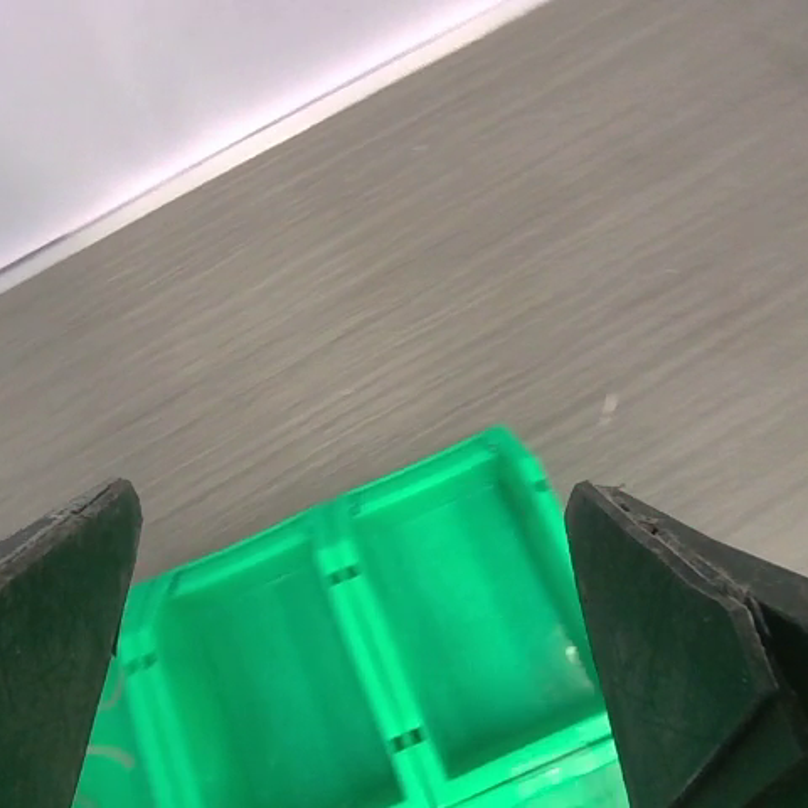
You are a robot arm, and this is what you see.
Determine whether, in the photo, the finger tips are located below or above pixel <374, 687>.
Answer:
In the photo, the finger tips are above pixel <374, 687>.
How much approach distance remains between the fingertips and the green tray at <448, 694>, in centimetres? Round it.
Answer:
Depth-wise, along the approach, the green tray at <448, 694> lies in front of the fingers by 7 centimetres.
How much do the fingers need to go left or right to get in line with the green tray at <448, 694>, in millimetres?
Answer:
To line the gripper up with the green tray at <448, 694>, it needs to move 46 millimetres right.
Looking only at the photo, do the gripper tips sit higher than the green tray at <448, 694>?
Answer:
Yes.
